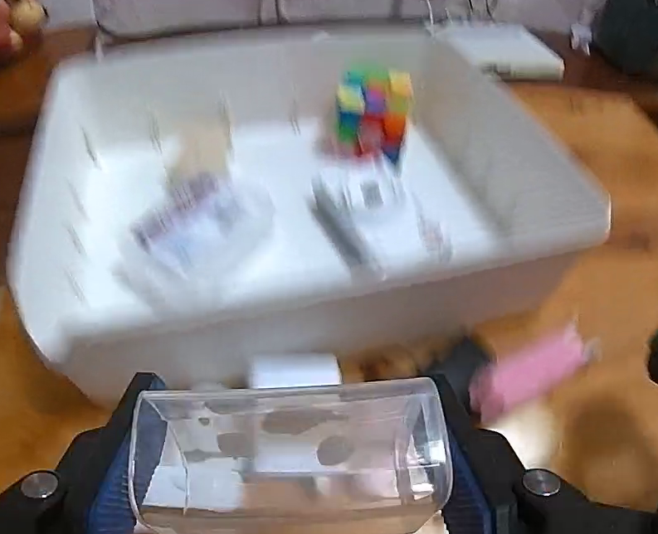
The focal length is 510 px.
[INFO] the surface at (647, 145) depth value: 48.2 cm
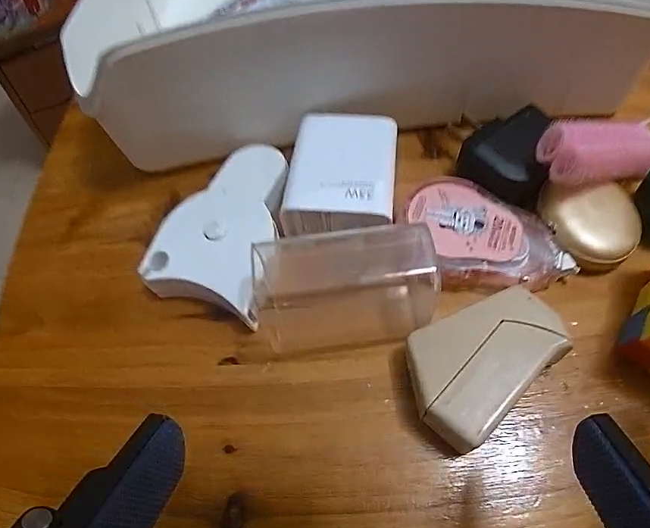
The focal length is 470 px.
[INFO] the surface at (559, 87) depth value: 21.0 cm
